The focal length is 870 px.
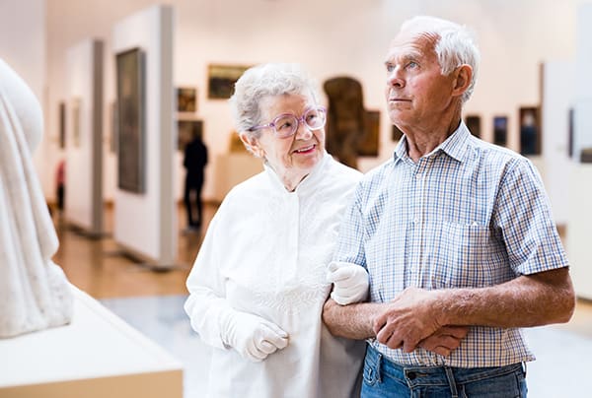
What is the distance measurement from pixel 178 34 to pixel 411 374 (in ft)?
74.5

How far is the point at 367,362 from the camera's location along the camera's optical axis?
2908mm

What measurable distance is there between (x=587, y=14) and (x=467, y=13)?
1053cm

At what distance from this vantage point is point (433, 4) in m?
20.6

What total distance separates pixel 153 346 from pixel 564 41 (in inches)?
843

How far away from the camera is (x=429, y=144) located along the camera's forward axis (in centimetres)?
280

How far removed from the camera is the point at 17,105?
6.49ft

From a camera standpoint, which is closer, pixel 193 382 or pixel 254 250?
pixel 254 250

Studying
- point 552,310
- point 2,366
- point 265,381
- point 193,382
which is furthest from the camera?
point 193,382

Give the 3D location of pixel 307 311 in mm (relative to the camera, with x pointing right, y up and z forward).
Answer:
(39, -390, 2996)

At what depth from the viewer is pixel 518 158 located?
2.63m

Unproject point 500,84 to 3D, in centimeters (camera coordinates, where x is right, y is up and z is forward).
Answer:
(530, 298, 2247)

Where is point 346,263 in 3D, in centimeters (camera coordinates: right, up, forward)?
(16, -21, 278)

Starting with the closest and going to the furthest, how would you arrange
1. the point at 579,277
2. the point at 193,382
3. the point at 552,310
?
1. the point at 552,310
2. the point at 193,382
3. the point at 579,277

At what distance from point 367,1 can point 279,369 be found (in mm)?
22007

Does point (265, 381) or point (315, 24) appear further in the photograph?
point (315, 24)

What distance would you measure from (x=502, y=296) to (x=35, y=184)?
134 cm

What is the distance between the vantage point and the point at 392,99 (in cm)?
273

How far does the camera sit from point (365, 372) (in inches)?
114

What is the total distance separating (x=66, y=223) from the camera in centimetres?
2022

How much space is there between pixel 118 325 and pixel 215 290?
1.08 meters

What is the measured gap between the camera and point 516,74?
22078 mm

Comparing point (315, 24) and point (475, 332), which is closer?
point (475, 332)
